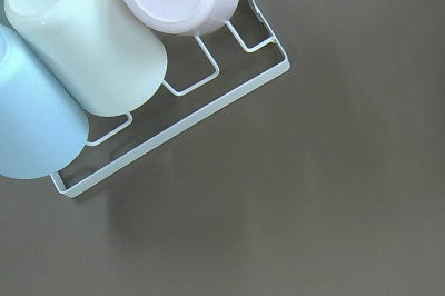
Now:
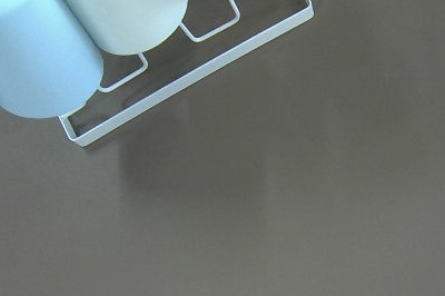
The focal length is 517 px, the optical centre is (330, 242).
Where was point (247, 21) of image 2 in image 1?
[227, 75]
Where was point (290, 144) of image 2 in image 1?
[271, 191]
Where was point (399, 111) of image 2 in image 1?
[374, 157]
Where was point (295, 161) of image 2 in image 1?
[275, 208]
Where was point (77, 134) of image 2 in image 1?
[66, 186]
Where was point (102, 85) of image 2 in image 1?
[90, 140]
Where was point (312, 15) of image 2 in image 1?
[288, 67]
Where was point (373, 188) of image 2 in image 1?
[350, 232]
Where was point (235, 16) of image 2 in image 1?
[215, 70]
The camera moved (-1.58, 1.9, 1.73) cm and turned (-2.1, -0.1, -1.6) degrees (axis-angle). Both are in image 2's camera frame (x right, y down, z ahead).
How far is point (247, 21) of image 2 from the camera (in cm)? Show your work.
Match in image 1: (227, 75)
Lens distortion: small
Without the rotation = (227, 75) rotated by (2.1, 0.1, 1.6) degrees = (232, 51)
Parallax in y = 51 - 21 = 30 px
Pixels from centre = 51 - 242 = -191 px
Depth = (focal length · move down - pixels from centre · move ahead) / parallax = (517 · 1.9 - (-191) · 1.73) / 30 = (982.3 - (-330.43)) / 30 = 1312.73 / 30 = 43.8 cm
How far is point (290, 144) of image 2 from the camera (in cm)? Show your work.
Match in image 1: (271, 191)
Lens distortion: small
Without the rotation = (271, 191) rotated by (2.1, 0.1, 1.6) degrees = (273, 170)
Parallax in y = 170 - 144 = 26 px
Pixels from centre = 170 - 242 = -72 px
Depth = (focal length · move down - pixels from centre · move ahead) / parallax = (517 · 1.9 - (-72) · 1.73) / 26 = (982.3 - (-124.56)) / 26 = 1106.86 / 26 = 42.6 cm
